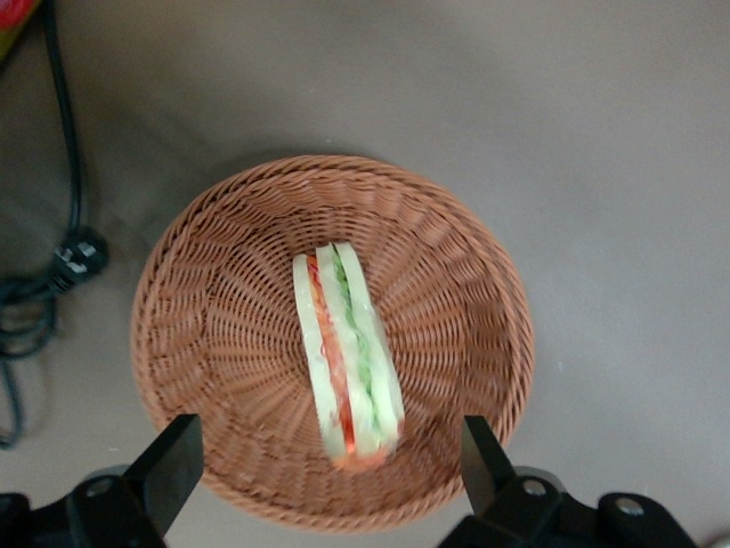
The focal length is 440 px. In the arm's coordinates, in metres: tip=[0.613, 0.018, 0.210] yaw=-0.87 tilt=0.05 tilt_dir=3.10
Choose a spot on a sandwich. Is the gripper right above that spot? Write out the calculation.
Sandwich: pixel (346, 355)
Spot straight below the gripper: (355, 320)
Offset right in the image ≈ -0.004 m
Offset up in the image ≈ -0.017 m
Image right, in the arm's axes = (cos(yaw), sin(yaw)) = (cos(-0.87), sin(-0.87)) = (0.645, -0.764)
Image up, in the arm's axes = (-sin(yaw), cos(yaw)) = (0.764, 0.645)
Move = offset right × image right + offset up × image up = -0.004 × (0.645, -0.764) + (-0.017) × (0.764, 0.645) = (-0.016, -0.008) m
New position = tip + move = (0.613, 0.018) + (-0.016, -0.008) = (0.597, 0.010) m
Distance to move = √((-0.016)² + (-0.008)²) = 0.018 m
Lined up (within 0.02 m)? 0.018 < 0.02, so yes
